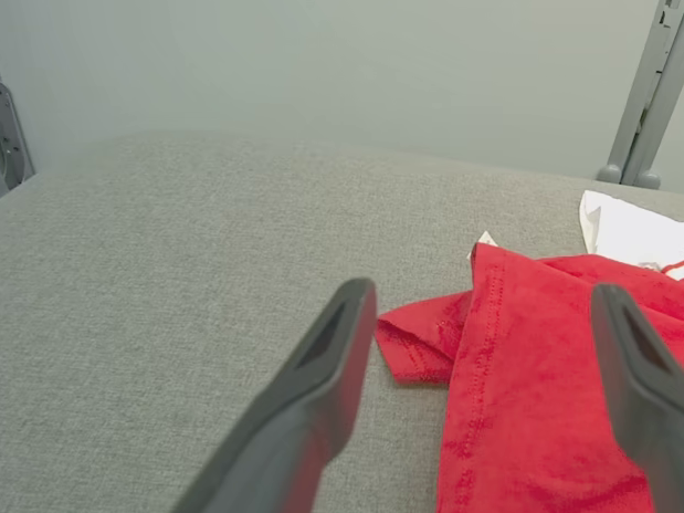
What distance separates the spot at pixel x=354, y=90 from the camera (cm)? 85.5cm.
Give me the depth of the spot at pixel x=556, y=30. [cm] The spot at pixel x=556, y=30 sits about 74.2cm away.
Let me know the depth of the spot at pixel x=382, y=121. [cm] About 87.2cm from the camera.
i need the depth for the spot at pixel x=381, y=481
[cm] Depth: 23.6cm.
